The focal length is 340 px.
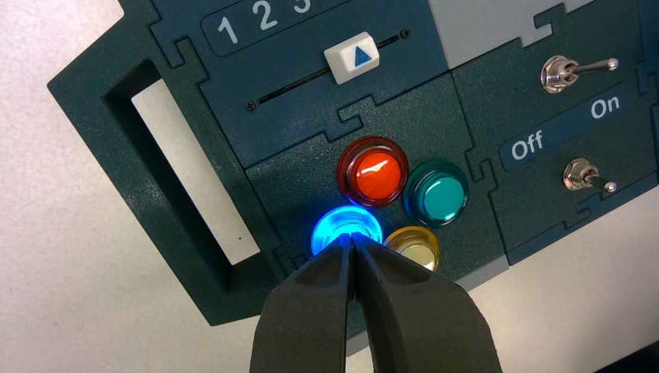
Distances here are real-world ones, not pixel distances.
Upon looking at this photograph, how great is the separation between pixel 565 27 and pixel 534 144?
0.054 metres

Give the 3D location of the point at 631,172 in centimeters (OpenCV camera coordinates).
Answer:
(16.5, -0.8, 18.1)

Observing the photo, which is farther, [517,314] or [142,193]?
[517,314]

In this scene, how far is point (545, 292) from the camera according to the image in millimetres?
304

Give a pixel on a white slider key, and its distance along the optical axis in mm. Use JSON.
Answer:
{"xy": [351, 57], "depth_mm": 123}

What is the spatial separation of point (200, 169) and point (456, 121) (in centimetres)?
15.8

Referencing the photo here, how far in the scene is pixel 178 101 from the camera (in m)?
0.128

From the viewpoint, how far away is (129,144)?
127 mm

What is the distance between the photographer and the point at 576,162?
0.171 m

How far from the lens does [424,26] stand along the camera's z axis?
0.140m

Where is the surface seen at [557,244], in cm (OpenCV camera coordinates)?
(20.2, 5.0, 29.3)

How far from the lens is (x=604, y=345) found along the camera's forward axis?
1.107 ft

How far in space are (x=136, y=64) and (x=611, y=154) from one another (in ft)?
0.745

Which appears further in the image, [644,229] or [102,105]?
[644,229]

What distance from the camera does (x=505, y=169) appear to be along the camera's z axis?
16.4 centimetres

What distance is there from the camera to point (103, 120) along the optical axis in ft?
0.407

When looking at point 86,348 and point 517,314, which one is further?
point 517,314

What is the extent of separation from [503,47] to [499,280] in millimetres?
213

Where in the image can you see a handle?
[179, 170]
